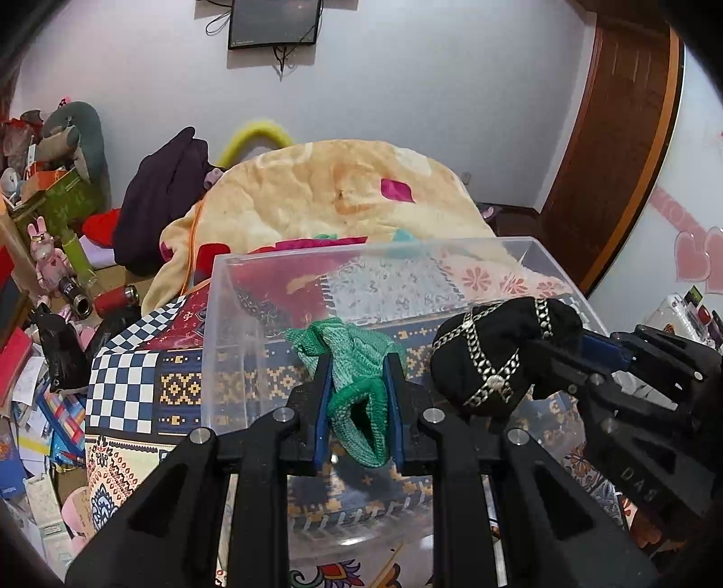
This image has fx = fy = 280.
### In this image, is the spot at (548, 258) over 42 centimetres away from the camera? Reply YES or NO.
NO

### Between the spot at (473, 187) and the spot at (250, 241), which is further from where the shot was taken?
the spot at (473, 187)

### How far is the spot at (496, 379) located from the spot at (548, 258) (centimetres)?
13.5 centimetres

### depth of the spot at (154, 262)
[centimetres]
54.0 centimetres

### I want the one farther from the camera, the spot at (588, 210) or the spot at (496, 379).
the spot at (588, 210)

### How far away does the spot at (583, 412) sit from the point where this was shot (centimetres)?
7.8 centimetres

